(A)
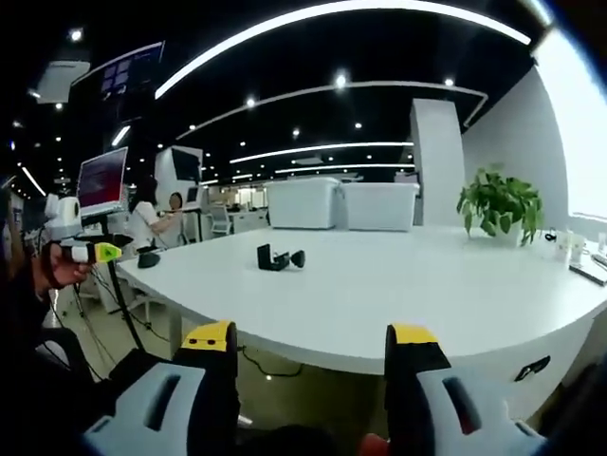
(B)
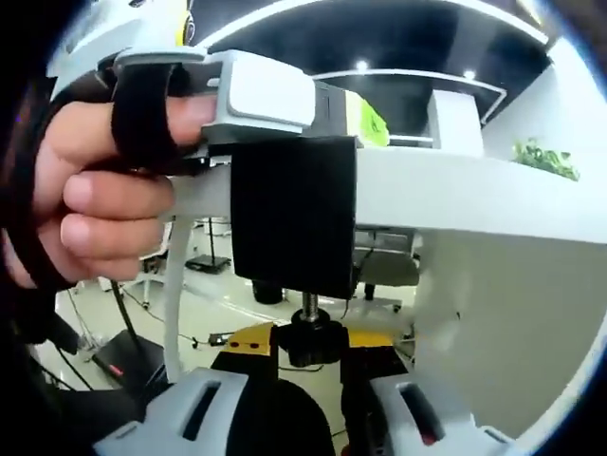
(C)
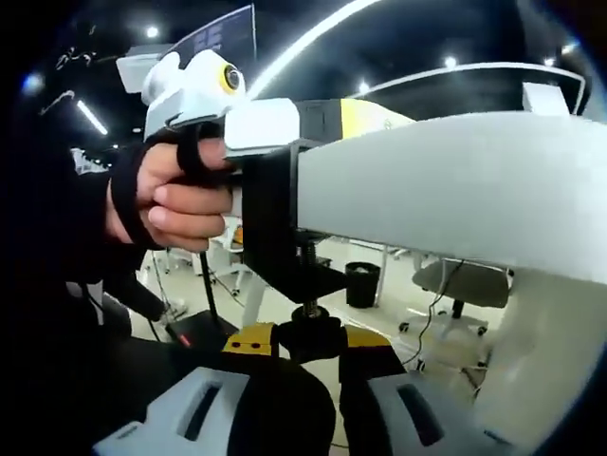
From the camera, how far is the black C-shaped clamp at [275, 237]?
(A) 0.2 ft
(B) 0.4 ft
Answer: A
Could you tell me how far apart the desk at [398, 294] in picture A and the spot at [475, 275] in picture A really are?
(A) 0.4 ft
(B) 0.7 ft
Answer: B
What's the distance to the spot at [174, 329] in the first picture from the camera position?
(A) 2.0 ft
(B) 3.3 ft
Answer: A
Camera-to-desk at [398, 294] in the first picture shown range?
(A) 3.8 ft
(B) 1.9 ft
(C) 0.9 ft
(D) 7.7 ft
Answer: C
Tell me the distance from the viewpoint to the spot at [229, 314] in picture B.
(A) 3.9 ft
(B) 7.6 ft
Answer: A
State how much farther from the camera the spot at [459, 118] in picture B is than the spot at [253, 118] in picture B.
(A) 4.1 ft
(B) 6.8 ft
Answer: B
